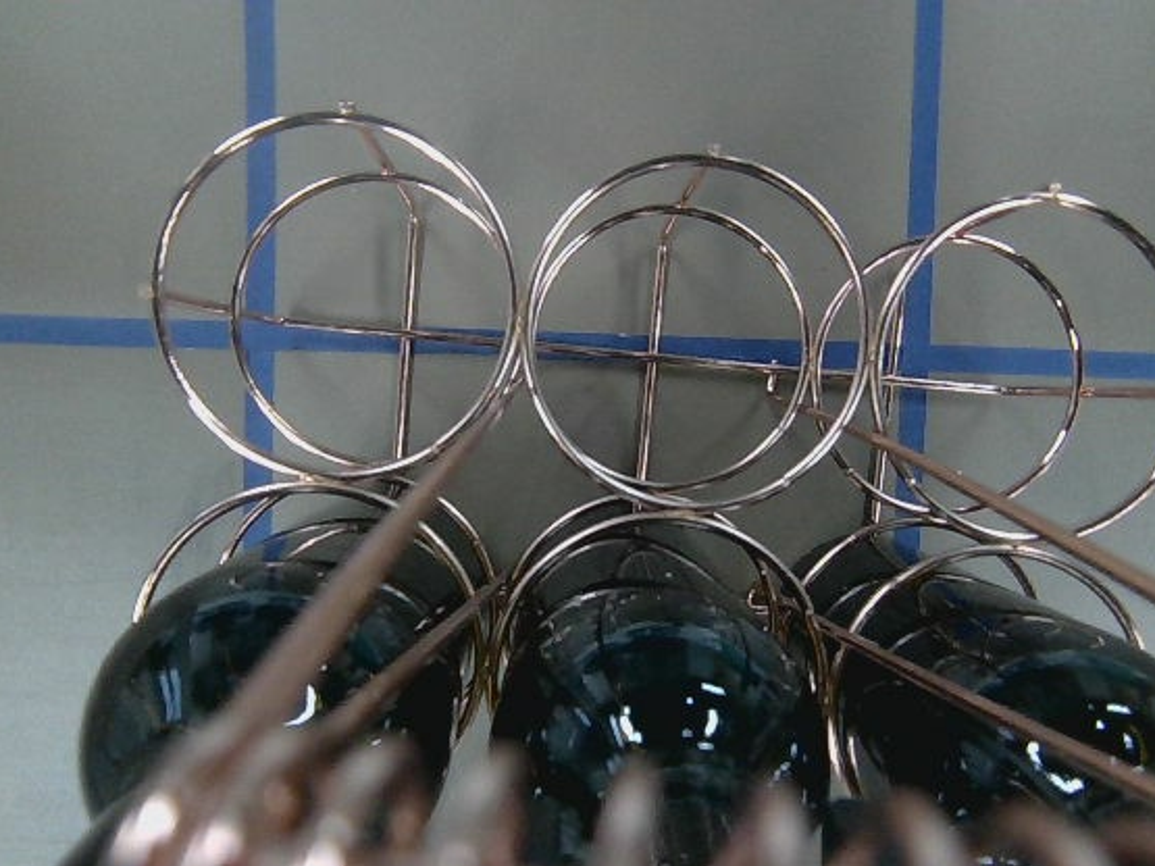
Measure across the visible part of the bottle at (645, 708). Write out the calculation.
Real size ≈ 6.8 cm
Opposite edges: (502, 688), (823, 734)
Size in the image = √((823 − 502)² + (734 − 688)²) = 324 px
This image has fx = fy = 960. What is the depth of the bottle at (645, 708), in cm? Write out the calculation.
Depth = focal length × real size ÷ size in the image = 960 × 6.8 ÷ 324 = 20.1 cm
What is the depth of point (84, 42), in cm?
32.7
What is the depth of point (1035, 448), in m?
0.36
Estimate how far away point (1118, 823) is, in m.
0.18
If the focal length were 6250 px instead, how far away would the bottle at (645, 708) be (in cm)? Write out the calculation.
Depth = focal length × real size ÷ size in the image = 6250 × 6.8 ÷ 324 = 131.2 cm
